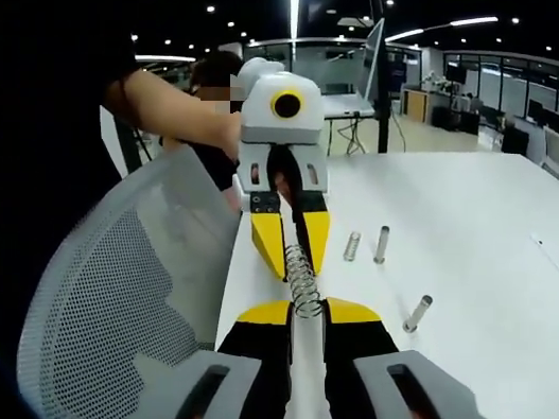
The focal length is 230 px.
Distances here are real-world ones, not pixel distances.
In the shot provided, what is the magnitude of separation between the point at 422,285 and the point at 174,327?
0.316 meters

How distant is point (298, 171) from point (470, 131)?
17.843 ft

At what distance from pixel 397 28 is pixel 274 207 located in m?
6.279

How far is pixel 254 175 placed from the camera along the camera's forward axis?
19.8cm

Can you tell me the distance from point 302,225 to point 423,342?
0.629ft

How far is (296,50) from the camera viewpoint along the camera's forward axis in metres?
4.579

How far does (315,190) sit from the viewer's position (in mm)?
202

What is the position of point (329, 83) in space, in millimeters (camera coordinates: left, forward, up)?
(-1156, 4747, 3065)

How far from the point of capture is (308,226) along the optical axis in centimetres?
18.0

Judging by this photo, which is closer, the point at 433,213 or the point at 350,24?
the point at 433,213

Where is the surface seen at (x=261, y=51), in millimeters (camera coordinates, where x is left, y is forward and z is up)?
(559, 4742, 4040)

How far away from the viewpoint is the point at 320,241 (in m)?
0.176

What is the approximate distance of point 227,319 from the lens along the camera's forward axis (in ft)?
0.807

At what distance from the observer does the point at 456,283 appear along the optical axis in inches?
8.87

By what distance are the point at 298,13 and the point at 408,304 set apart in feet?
18.272

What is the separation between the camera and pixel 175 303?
23.9 cm

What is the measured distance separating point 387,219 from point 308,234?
25.7 cm

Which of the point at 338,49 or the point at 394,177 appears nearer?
the point at 394,177

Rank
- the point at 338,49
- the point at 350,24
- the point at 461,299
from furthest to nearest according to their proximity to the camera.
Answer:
the point at 338,49, the point at 350,24, the point at 461,299

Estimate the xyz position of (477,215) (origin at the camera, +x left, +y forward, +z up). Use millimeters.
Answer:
(-402, 327, -17)

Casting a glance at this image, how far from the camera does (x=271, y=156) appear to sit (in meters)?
0.214

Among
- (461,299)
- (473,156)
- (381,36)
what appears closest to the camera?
(461,299)

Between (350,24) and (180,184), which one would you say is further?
(350,24)
